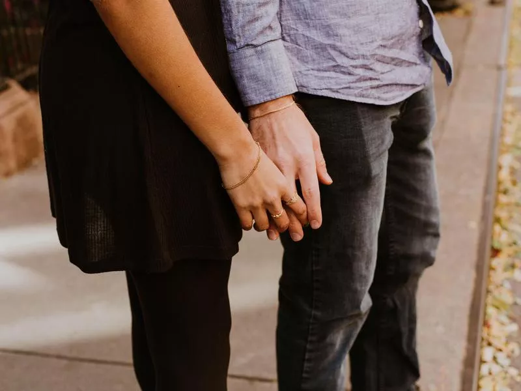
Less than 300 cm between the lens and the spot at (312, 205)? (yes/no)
Yes.
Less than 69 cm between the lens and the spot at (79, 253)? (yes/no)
No.
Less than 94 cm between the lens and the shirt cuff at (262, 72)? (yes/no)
No.
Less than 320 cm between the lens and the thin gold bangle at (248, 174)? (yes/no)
Yes.
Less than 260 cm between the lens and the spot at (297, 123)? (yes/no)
Yes.
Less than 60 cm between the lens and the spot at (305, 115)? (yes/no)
No.
